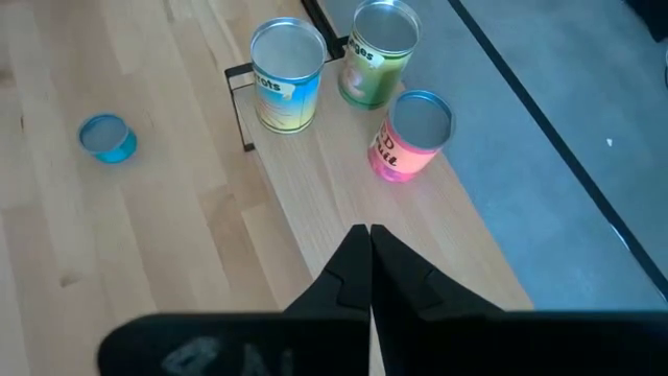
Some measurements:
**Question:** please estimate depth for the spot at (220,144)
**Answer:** 51.7 centimeters

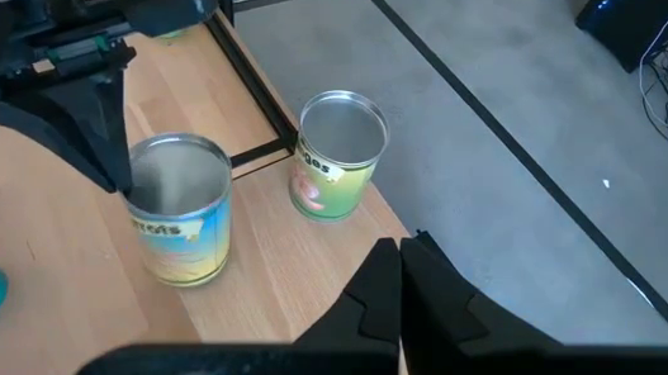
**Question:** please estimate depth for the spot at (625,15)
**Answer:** 221.0 centimeters

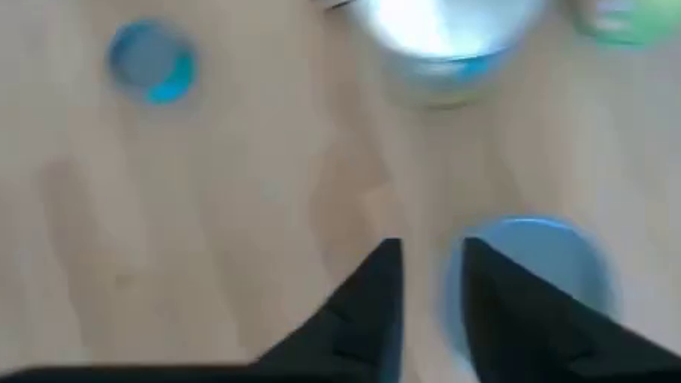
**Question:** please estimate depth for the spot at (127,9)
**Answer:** 46.3 centimeters

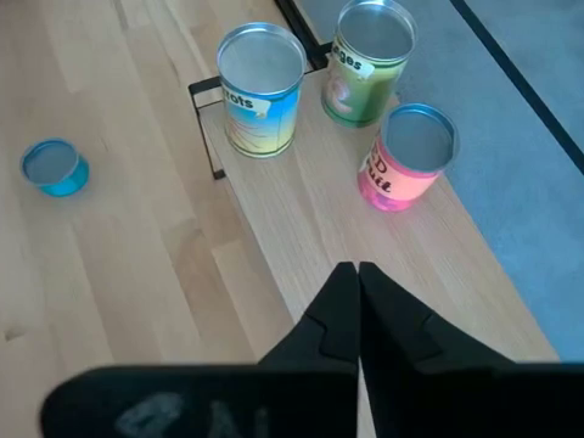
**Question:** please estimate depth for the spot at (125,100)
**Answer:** 55.9 centimeters

